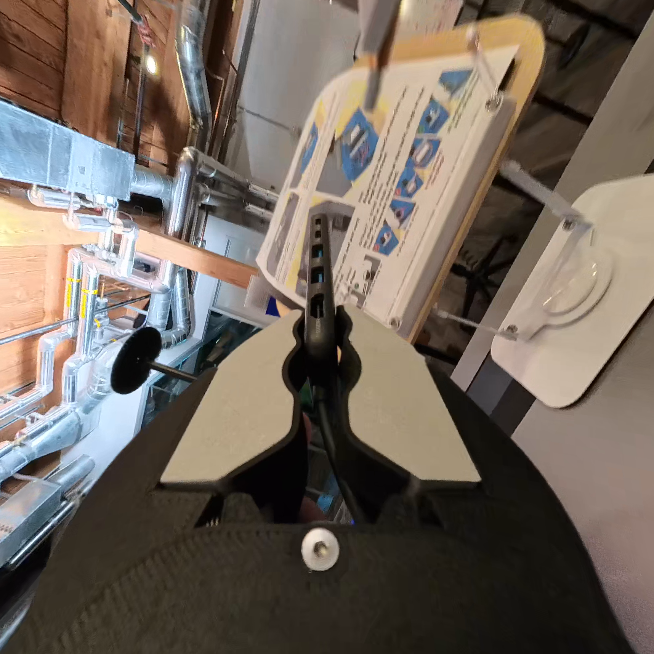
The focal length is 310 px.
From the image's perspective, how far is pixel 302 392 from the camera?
3.535 ft

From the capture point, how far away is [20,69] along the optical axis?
2088 mm

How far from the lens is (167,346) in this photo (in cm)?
339.1

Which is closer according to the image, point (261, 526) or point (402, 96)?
point (261, 526)

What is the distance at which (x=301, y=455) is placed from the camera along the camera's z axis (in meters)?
0.077

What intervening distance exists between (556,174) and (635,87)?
1.892 m

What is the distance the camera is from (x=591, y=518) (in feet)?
0.770

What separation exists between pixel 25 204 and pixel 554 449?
9.343 ft

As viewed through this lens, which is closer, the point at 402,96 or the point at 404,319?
the point at 404,319

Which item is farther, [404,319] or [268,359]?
[404,319]

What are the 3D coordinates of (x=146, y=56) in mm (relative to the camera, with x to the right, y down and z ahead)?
(-1365, -2023, 2357)

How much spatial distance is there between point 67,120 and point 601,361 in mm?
3563

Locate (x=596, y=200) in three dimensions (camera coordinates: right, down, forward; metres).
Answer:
(0.295, -0.138, 0.348)

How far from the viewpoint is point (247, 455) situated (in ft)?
0.217

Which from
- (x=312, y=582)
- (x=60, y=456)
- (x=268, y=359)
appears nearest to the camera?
(x=312, y=582)

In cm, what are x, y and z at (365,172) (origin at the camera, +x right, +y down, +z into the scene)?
(4.2, -17.2, 35.1)

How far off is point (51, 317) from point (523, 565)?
3.910 m

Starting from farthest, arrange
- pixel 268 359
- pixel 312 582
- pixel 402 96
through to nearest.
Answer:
pixel 402 96, pixel 268 359, pixel 312 582

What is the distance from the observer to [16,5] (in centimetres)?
196.2

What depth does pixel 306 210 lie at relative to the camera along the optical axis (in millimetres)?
418

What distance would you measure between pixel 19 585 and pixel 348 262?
210.30 inches

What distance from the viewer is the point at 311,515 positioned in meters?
0.108

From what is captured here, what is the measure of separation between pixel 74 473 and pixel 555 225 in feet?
14.035
